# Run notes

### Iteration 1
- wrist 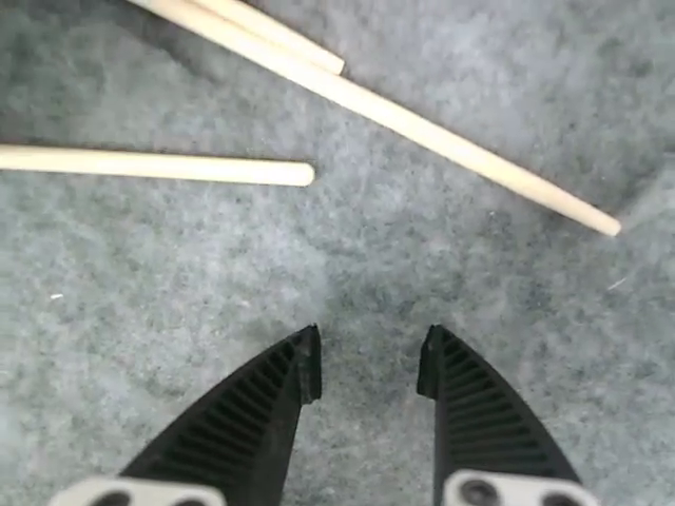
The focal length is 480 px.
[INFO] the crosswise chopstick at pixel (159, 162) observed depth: 115 millimetres

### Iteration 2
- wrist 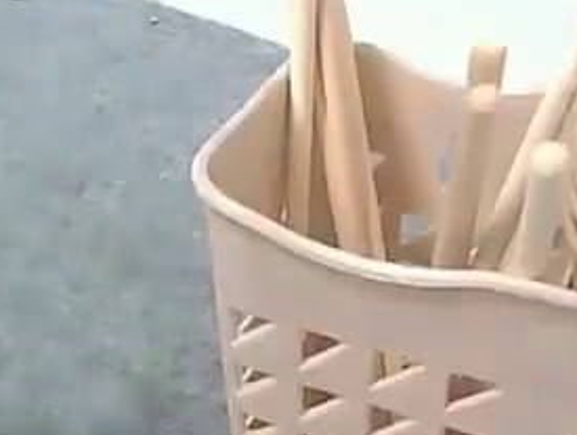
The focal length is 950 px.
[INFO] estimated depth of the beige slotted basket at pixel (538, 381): 193 millimetres
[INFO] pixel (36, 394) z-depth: 342 millimetres
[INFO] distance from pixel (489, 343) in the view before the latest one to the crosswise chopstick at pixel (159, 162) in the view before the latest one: 98 millimetres
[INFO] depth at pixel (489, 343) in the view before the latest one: 131 millimetres
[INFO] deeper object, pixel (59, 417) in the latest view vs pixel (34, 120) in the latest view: Pixel (34, 120) in the latest view
